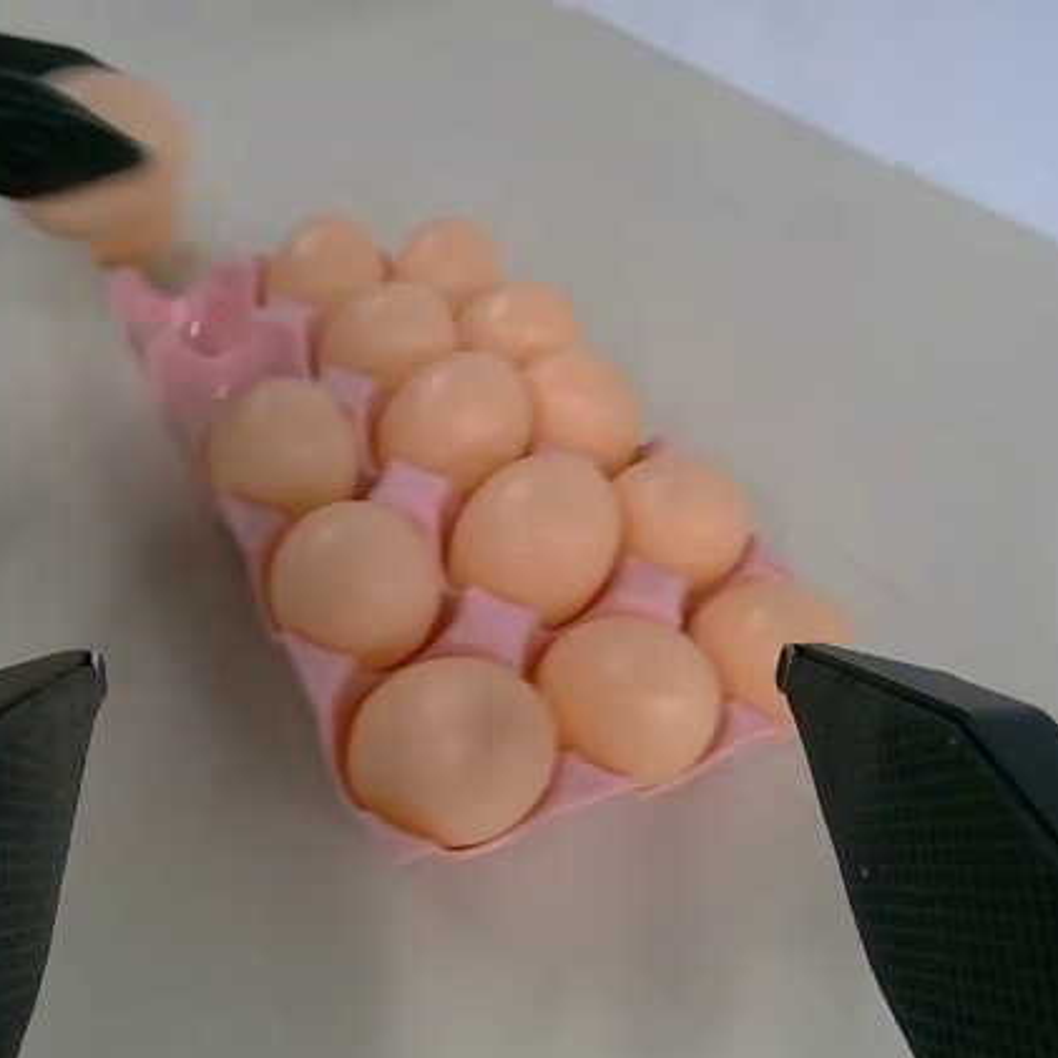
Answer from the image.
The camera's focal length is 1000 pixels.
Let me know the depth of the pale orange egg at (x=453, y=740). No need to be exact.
The pale orange egg at (x=453, y=740) has a depth from the camera of 8 in.
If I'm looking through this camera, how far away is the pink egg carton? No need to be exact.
The camera is separated from the pink egg carton by 12 in.
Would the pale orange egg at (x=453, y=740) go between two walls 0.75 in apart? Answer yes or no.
No.
